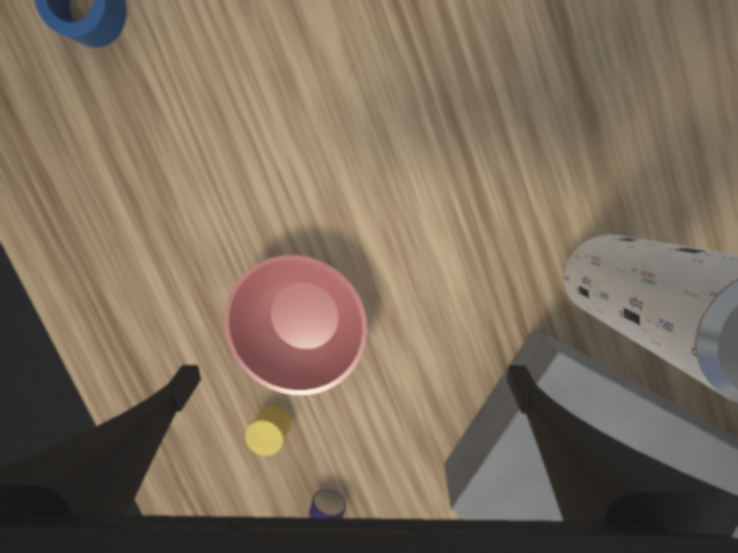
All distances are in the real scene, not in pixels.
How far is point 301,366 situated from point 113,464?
0.192 m

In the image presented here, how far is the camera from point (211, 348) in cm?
30.5

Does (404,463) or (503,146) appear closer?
(503,146)

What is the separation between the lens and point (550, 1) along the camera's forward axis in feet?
0.800

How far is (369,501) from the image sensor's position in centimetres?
31.7

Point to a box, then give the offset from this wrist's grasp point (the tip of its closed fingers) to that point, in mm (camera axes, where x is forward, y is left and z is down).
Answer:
(510, 455), offset (108, -92, 76)

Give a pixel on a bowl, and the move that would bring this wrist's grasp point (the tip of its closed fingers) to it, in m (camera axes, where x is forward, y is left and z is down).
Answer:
(295,325), offset (0.152, 0.047, 0.002)

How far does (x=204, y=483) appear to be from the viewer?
1.074 ft

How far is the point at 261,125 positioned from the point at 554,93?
189mm

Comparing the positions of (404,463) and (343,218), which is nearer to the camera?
(343,218)

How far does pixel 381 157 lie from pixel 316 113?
0.168 ft

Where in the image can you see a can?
[664, 302]

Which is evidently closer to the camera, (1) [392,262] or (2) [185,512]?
(1) [392,262]

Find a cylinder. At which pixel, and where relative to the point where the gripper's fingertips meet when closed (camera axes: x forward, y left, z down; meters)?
(268, 430), offset (0.149, 0.066, 0.076)

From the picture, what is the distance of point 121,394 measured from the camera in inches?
12.57

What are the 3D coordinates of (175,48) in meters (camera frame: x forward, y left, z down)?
(0.268, 0.128, -0.150)

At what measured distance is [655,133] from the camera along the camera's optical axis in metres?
0.252

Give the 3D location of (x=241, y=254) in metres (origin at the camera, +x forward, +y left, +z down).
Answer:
(0.290, 0.091, -0.016)

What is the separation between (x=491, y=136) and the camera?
26.1cm

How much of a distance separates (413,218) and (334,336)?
10.0cm

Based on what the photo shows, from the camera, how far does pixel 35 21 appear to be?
27.3 centimetres
